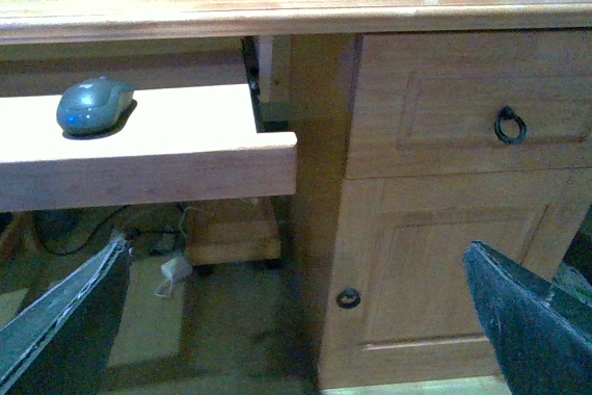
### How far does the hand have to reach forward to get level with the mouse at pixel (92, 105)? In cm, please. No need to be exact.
25 cm

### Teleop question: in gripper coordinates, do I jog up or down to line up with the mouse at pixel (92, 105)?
down

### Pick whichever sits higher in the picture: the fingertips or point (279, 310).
the fingertips

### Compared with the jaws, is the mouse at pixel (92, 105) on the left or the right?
left

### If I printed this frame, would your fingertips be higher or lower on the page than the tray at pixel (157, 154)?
lower

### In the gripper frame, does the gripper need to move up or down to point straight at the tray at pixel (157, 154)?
down

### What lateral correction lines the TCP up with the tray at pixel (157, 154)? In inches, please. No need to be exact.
left: 3 in

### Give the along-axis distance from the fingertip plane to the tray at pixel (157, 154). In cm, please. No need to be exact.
20 cm

